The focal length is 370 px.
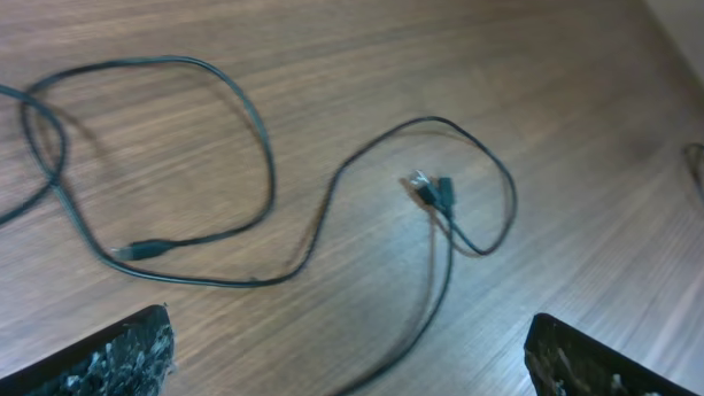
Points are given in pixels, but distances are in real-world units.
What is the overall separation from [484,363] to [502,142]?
20.4cm

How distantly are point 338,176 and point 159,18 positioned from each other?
0.555 ft

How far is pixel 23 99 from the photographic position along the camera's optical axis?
21.3 cm

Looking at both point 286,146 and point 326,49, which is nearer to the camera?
point 286,146

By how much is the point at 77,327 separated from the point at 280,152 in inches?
6.09

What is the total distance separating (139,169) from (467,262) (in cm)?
24.6

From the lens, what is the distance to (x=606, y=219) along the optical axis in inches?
15.39

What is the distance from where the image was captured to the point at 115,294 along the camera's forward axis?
201 millimetres

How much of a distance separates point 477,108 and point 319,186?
19.3 cm

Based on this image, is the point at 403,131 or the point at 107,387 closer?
the point at 107,387

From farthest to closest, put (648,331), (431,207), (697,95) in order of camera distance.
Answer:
(697,95)
(648,331)
(431,207)

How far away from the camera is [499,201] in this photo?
13.23 inches

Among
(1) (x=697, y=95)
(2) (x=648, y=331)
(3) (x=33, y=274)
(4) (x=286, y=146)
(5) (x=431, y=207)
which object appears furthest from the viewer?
(1) (x=697, y=95)

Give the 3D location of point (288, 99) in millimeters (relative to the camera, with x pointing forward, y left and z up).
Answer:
(284, 48, 75)

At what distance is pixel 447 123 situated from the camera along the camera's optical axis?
1.122 ft

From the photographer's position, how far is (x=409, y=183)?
30.3 centimetres

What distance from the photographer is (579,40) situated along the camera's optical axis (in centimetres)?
49.4

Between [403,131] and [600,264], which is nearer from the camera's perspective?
[403,131]

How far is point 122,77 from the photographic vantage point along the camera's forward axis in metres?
0.24

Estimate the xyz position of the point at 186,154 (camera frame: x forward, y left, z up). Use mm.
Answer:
(240, 107, 28)

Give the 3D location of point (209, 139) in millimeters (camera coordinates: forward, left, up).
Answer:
(249, 95, 39)

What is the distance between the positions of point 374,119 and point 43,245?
23.3 cm

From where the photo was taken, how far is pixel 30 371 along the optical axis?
6.1 centimetres
